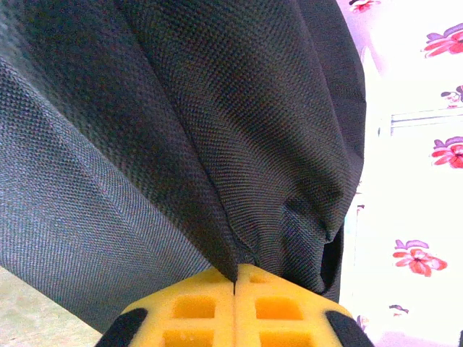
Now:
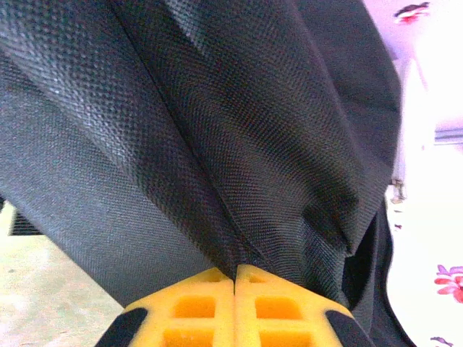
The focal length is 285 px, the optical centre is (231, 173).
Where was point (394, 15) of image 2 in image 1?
[349, 3]
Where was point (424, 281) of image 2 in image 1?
[383, 256]
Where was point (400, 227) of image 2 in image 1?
[363, 207]
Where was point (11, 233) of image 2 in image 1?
out of view
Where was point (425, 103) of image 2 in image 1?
[380, 89]
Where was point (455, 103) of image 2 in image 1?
[409, 87]
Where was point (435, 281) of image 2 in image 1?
[394, 255]
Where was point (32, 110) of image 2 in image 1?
out of view
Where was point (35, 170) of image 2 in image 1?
out of view
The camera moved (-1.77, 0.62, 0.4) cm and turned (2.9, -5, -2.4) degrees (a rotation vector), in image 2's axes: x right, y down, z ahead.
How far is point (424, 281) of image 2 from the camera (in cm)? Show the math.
Same point in image 1: (383, 256)
Lens distortion: small
Without the rotation = (383, 256) rotated by (-2.9, 5, 2.4) degrees = (415, 284)
Shift in x = 415 - 424 = -9 px, too small to triangulate
Depth by eye ≈ 68.3 cm
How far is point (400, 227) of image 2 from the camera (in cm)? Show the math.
Same point in image 1: (363, 207)
Lens distortion: small
Without the rotation = (363, 207) rotated by (-2.9, 5, 2.4) degrees = (394, 230)
Shift in x = 394 - 400 = -6 px, too small to triangulate
Depth by eye ≈ 75.0 cm
